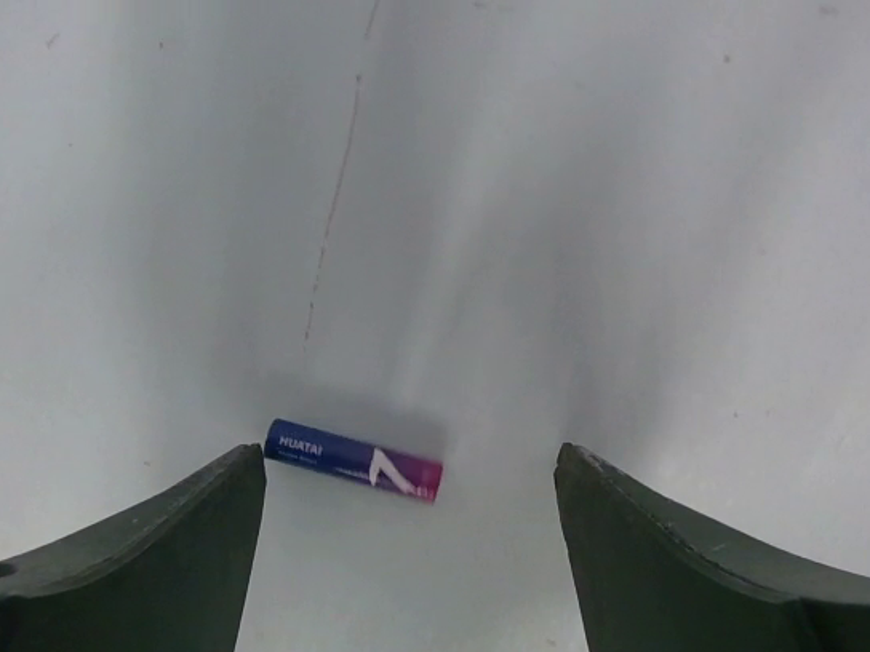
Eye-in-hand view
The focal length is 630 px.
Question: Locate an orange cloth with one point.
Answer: No orange cloth in this image

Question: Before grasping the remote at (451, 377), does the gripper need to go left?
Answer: Not in this picture

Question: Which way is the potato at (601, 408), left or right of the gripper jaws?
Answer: Not in view

Question: Give the pixel coordinates of the blue-and-magenta battery.
Answer: (355, 459)

